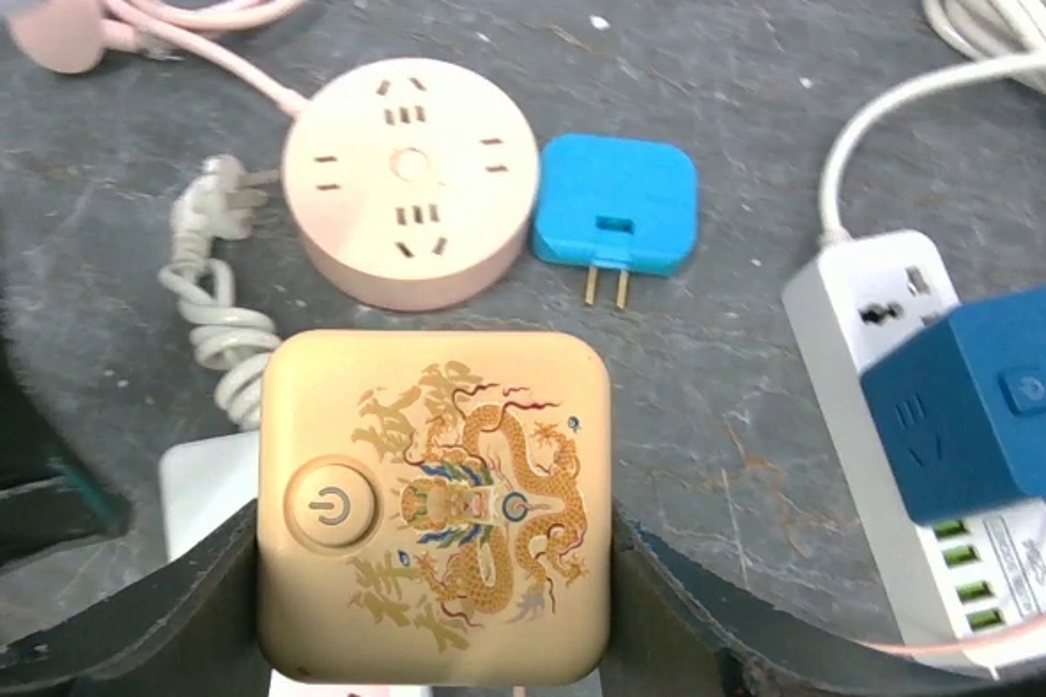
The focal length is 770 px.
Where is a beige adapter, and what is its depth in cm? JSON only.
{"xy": [436, 432], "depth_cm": 11.9}
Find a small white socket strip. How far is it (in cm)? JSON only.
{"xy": [977, 570], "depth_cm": 25.9}
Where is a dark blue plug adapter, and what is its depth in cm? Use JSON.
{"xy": [1036, 397], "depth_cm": 21.1}
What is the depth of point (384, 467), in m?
0.118
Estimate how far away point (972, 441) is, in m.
0.220
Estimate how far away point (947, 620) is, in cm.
25.6
